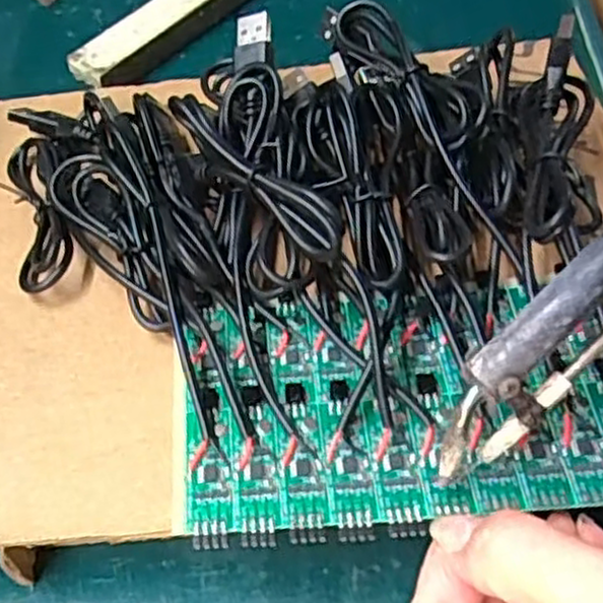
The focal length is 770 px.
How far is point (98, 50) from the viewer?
38.8cm

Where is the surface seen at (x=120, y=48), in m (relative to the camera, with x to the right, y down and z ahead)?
(-0.096, -0.134, 0.393)

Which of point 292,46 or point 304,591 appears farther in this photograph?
point 292,46

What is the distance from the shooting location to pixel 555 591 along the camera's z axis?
173mm

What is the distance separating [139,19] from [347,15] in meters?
0.162

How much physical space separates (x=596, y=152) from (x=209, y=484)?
0.645ft

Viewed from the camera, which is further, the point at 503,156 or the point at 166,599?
the point at 503,156

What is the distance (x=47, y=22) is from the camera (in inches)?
17.31

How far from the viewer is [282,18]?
42.8 cm

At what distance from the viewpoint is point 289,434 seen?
231mm

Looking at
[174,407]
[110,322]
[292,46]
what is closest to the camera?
[174,407]

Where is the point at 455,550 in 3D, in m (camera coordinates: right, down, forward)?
(0.038, 0.063, 0.201)

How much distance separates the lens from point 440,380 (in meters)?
0.244

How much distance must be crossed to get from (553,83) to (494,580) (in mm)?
169

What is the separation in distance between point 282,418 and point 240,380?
0.019 metres

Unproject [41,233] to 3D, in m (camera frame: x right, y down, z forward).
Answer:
(-0.098, -0.025, 0.280)

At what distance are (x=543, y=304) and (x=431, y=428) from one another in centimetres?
5.1

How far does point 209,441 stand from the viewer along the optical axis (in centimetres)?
22.9

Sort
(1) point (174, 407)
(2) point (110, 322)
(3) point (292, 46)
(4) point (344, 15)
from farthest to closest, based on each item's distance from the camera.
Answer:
(3) point (292, 46), (4) point (344, 15), (2) point (110, 322), (1) point (174, 407)

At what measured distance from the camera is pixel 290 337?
25.1cm

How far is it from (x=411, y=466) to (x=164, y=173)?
0.139 meters

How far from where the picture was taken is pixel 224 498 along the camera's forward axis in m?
0.220

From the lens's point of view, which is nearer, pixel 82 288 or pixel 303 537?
pixel 303 537
